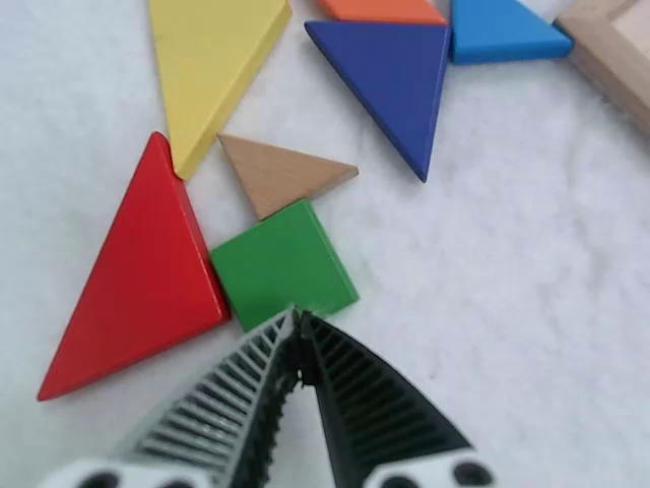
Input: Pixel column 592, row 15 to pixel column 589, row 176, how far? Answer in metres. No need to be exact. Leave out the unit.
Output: 0.05
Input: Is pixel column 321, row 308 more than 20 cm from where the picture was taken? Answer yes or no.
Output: No.
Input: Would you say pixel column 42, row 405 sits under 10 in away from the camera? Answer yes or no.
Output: Yes.
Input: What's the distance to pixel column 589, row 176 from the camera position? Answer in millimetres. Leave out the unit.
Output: 124
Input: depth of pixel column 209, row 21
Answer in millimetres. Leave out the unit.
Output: 144
